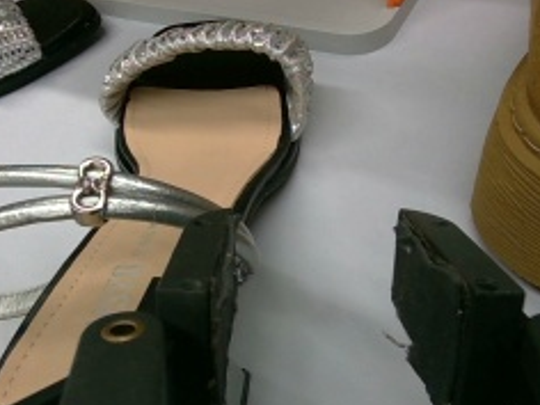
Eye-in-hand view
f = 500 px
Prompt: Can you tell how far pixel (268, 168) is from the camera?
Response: About 18.8 cm.

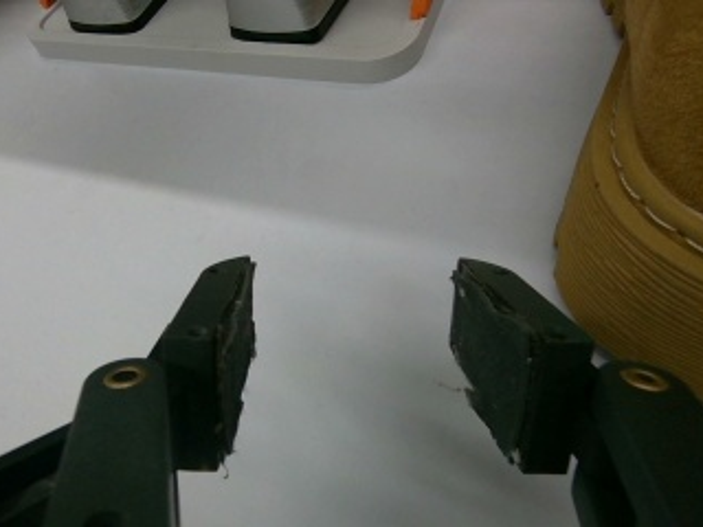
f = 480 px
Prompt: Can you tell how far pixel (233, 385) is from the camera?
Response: About 8.1 cm.

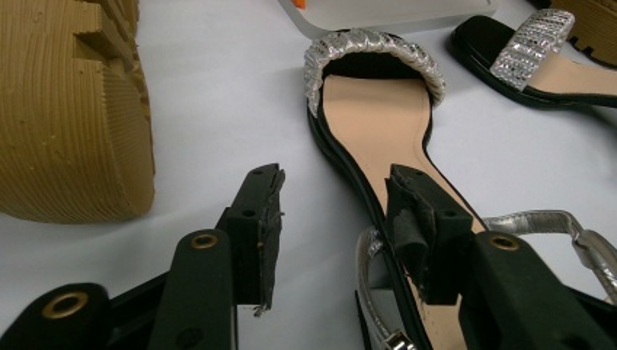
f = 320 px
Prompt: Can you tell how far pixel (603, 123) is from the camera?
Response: About 28.5 cm.

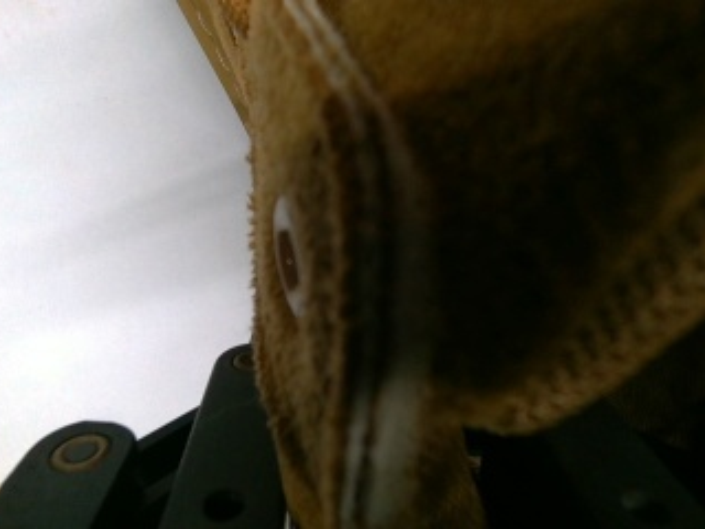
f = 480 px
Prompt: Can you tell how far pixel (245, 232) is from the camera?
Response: About 17.2 cm.

